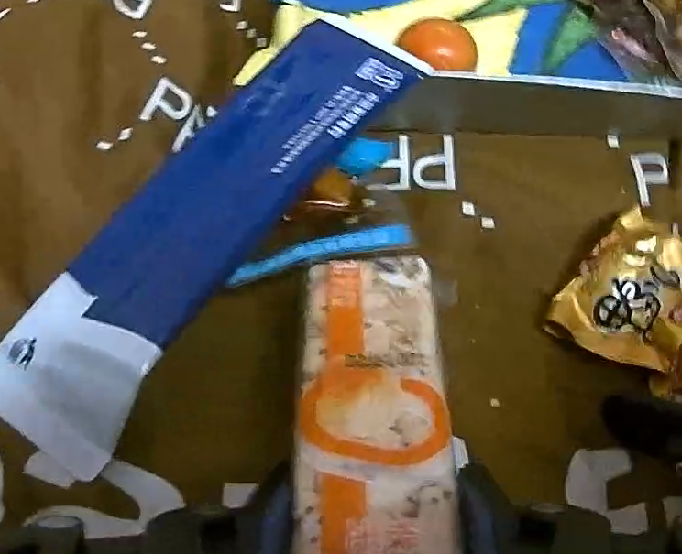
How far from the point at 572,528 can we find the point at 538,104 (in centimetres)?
18.6

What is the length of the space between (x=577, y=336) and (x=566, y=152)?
0.087 meters

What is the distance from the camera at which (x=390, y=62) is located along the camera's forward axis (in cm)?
22.0

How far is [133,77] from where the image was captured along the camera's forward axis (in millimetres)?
240

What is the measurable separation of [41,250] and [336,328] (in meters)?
0.094

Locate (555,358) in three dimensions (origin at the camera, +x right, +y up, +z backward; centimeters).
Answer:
(6.7, -2.5, -20.4)

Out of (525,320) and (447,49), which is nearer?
(525,320)

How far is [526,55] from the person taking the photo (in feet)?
0.914

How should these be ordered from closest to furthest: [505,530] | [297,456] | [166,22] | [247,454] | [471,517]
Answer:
[505,530] < [471,517] < [297,456] < [247,454] < [166,22]

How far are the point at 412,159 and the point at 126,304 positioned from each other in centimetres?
12.7

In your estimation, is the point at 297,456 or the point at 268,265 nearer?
the point at 297,456

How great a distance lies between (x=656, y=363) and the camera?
0.630 ft

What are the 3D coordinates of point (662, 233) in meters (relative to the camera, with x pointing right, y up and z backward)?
(0.109, 0.016, -0.213)

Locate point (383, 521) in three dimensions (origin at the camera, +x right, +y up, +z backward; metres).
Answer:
(0.008, -0.049, -0.130)

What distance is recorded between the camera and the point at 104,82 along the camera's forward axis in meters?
0.235

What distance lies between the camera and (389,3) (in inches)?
11.57

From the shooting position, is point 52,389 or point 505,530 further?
point 52,389

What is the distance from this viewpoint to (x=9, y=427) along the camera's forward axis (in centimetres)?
15.5

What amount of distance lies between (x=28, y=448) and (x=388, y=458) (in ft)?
0.293

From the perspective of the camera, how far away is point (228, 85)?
26.1cm

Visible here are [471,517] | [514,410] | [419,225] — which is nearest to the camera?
[471,517]

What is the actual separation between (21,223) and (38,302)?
3.4cm

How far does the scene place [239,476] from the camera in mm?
167
